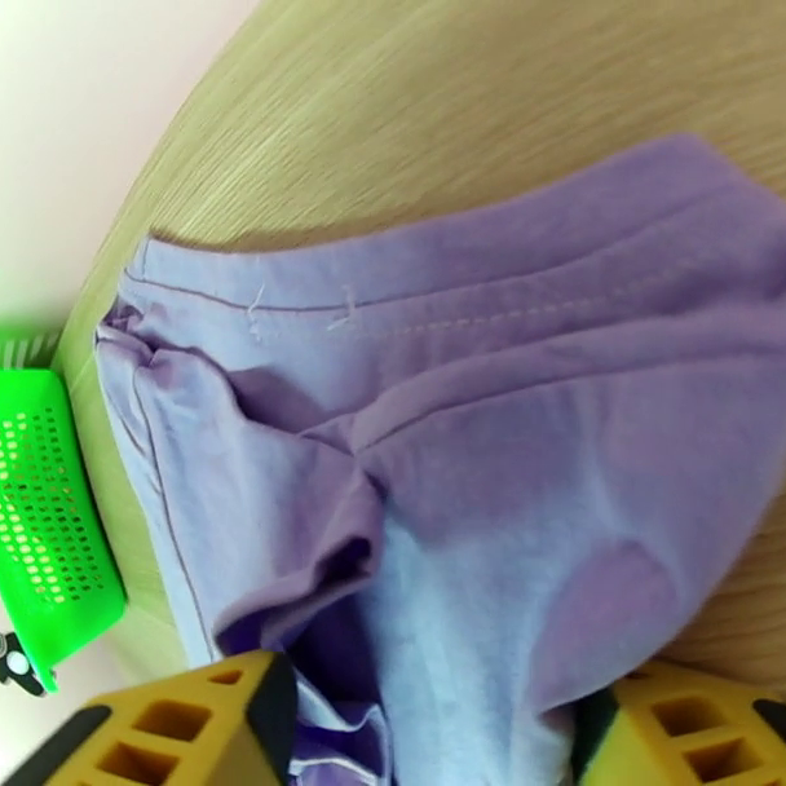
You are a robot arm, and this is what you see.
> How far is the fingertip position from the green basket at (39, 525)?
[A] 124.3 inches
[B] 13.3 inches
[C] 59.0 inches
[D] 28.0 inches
B
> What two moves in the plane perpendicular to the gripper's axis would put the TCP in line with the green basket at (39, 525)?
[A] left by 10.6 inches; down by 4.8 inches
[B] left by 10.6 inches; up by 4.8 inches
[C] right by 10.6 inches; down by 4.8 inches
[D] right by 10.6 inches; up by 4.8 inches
A
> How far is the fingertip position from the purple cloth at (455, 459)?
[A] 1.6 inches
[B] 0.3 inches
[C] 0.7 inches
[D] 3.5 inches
A
